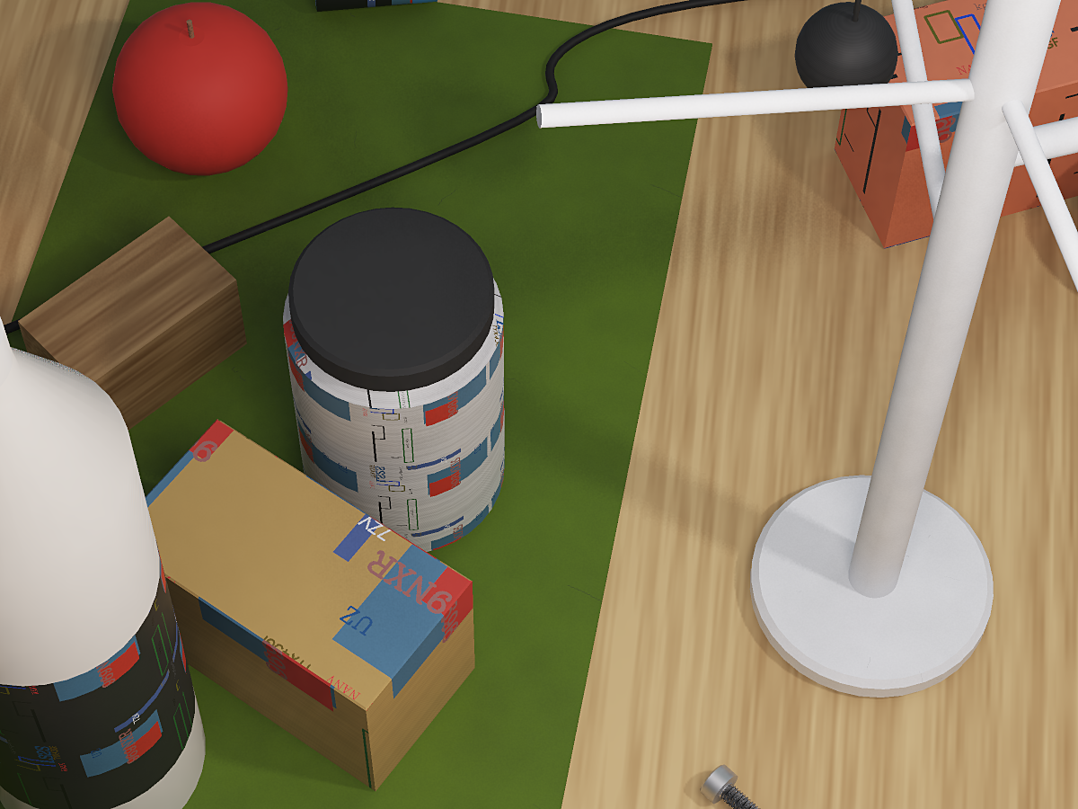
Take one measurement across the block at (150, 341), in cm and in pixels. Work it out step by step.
Physical size ~ 6.8 cm
Edges: (96, 267), (184, 388)
Apparent size = sqrt((184 - 96)**2 + (388 - 267)**2) = 150 px
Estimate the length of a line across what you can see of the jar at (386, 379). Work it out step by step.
Physical size ~ 8.6 cm
Edges: (291, 380), (503, 379)
Apparent size = sqrt((503 - 291)**2 + (380 - 379)**2) = 212 px
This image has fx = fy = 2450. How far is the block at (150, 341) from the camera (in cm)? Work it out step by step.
Distance = focal length * physical size / apparent size = 2450 * 6.8 / 150 = 111.1 cm
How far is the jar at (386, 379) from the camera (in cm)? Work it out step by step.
Distance = focal length * physical size / apparent size = 2450 * 8.6 / 212 = 99.4 cm
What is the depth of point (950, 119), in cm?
108.6
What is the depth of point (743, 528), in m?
1.078
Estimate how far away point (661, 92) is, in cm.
120.7
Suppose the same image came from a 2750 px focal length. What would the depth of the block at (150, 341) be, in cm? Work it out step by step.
Distance = focal length * physical size / apparent size = 2750 * 6.8 / 150 = 124.7 cm
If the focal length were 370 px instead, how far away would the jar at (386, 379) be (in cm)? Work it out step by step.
Distance = focal length * physical size / apparent size = 370 * 8.6 / 212 = 15.0 cm
